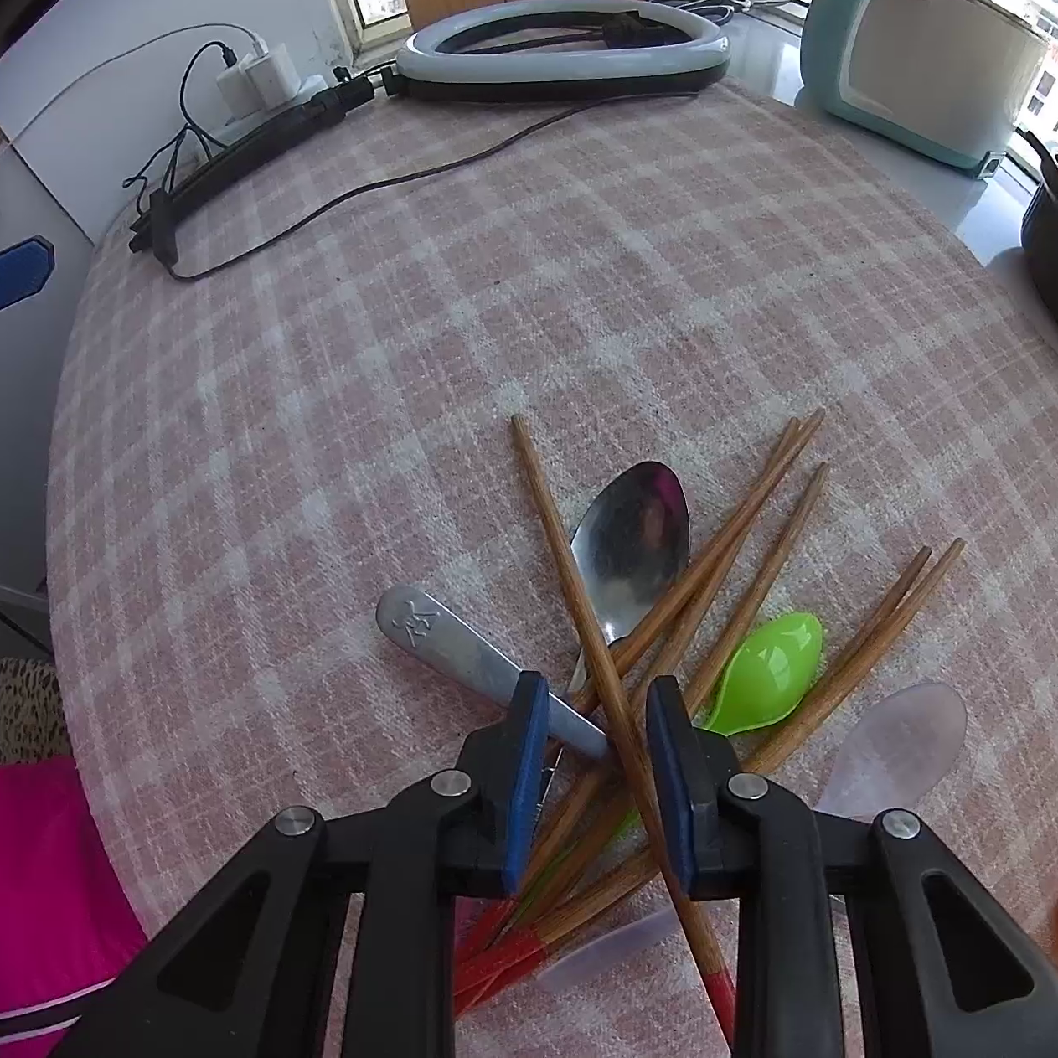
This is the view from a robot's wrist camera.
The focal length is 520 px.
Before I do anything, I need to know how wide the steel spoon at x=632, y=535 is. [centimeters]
The steel spoon at x=632, y=535 measures 4.1cm across.

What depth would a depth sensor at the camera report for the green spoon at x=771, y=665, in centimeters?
The depth of the green spoon at x=771, y=665 is 13.7cm.

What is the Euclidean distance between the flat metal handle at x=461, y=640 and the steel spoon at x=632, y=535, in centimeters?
Straight-line distance, the flat metal handle to the steel spoon at x=632, y=535: 5.6cm.

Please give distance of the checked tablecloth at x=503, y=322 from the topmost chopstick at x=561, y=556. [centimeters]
The direct distance between the checked tablecloth and the topmost chopstick works out to 9.7cm.

